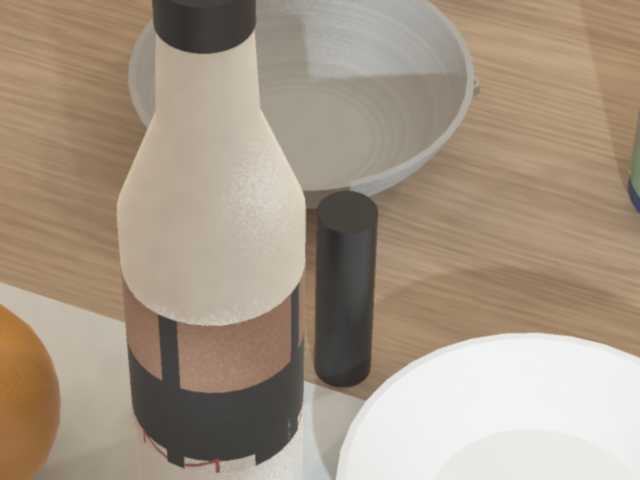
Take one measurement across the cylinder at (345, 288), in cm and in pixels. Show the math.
Real size ≈ 2.2 cm
Edges: (315, 288), (374, 289)
Size in pixels = √((374 - 315)² + (289 - 288)²) = 59 px
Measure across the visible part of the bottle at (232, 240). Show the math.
Real size ≈ 5.8 cm
Edges: (119, 240), (304, 240)
Size in pixels = 304 - 119 = 185 px
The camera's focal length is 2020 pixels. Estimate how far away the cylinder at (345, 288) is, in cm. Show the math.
Depth = focal length × real size / size in pixels = 2020 × 2.2 / 59 = 75.3 cm
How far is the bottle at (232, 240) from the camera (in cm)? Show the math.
Depth = focal length × real size / size in pixels = 2020 × 5.8 / 185 = 63.3 cm
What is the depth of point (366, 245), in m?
0.719
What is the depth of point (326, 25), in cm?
89.1
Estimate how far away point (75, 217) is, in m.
0.834
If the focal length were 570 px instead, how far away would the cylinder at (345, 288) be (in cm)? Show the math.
Depth = focal length × real size / size in pixels = 570 × 2.2 / 59 = 21.3 cm
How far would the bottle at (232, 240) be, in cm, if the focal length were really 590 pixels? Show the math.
Depth = focal length × real size / size in pixels = 590 × 5.8 / 185 = 18.5 cm
